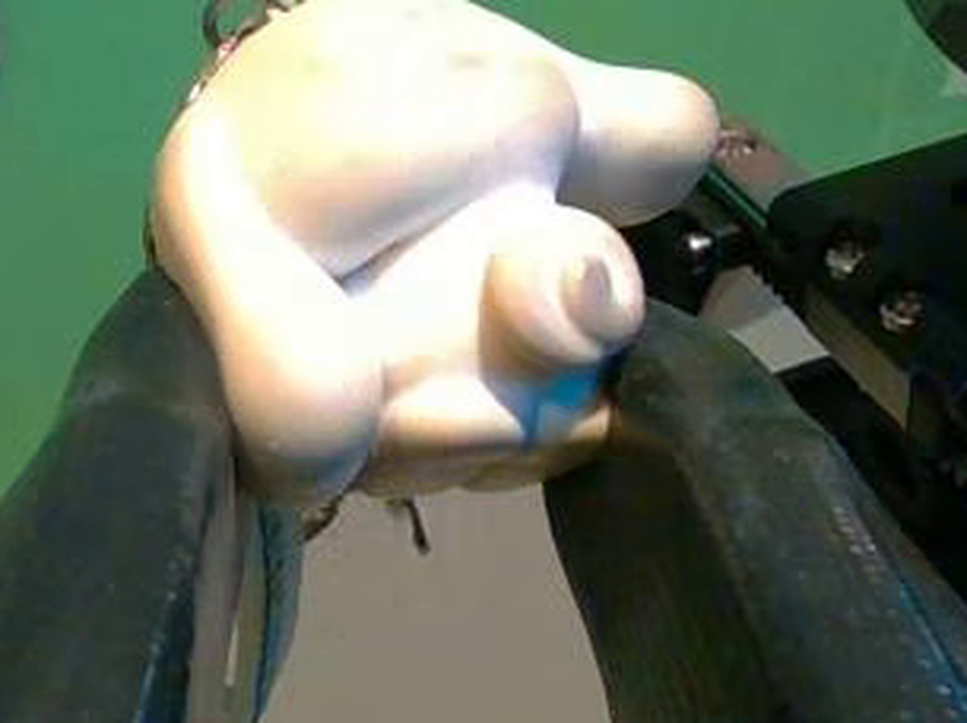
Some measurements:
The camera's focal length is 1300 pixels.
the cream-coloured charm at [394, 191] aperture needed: 0.035 m
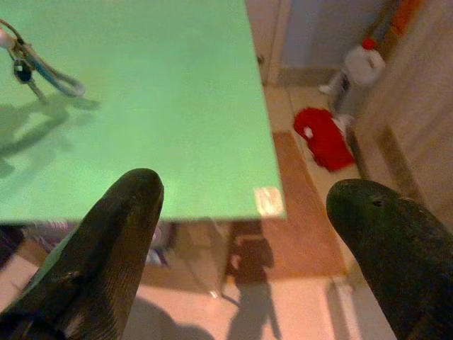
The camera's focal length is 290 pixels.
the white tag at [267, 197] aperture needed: 0.025 m
